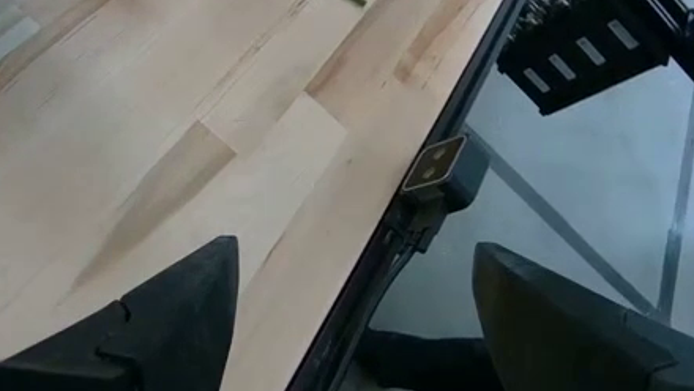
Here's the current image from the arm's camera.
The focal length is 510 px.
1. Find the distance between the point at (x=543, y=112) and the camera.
I'd estimate 0.769 metres.
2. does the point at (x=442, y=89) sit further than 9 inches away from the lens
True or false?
true
